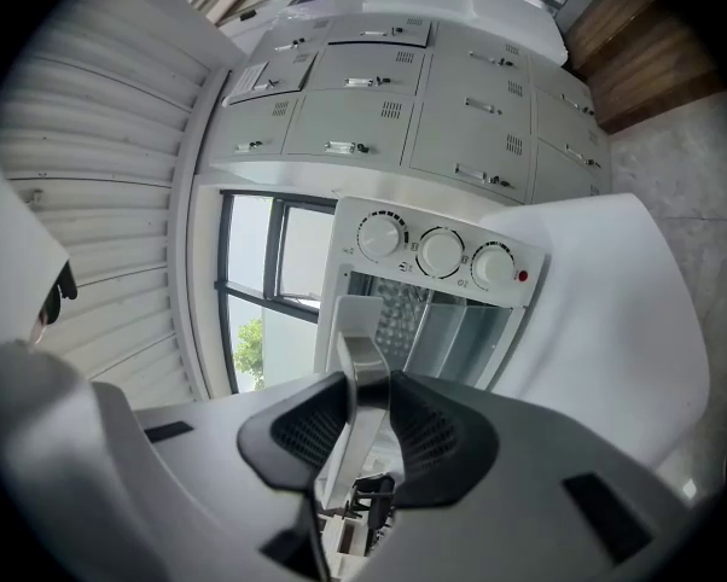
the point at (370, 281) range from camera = 207 millimeters.
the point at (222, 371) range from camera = 1901 millimeters.
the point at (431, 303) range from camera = 215 millimeters.
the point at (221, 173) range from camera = 1062 millimeters.
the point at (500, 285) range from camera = 176 millimeters.
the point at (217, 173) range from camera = 1067 millimeters.
